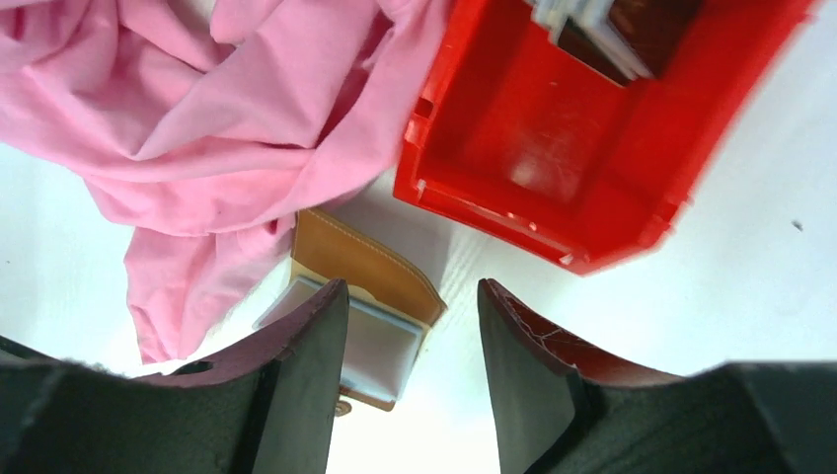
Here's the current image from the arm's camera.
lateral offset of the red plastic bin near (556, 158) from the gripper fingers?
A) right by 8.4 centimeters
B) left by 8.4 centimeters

A

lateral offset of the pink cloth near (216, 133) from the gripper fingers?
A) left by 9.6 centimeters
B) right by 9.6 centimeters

A

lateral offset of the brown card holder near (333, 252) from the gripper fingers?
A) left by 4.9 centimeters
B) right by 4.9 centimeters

A

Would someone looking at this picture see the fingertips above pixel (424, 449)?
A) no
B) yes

B

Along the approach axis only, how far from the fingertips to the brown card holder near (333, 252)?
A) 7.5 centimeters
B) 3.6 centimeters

A

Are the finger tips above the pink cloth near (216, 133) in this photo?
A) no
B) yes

A

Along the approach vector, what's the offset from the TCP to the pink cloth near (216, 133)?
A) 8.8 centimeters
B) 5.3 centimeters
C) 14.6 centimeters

A

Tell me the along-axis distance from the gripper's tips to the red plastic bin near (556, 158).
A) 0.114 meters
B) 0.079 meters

A

